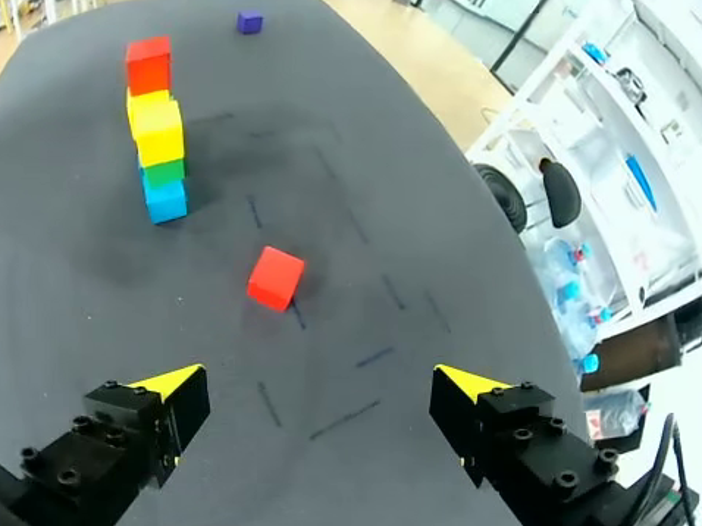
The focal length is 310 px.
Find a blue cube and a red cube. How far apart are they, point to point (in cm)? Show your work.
Blue cube: pixel (166, 202), depth ≈ 20.6 cm
Red cube: pixel (273, 279), depth ≈ 20.3 cm
Offset across the image ≈ 10.2 cm
Depth offset = 20.6 − 20.3 = 0.3 cm
Straight-line distance = √(offset across the image² + depth offset²) = √(10.2² + 0.3²) = 10.2 cm
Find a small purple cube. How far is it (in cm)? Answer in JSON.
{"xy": [248, 21], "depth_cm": 35.2}
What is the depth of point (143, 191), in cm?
22.8
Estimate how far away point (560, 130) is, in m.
0.978
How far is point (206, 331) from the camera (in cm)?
20.3
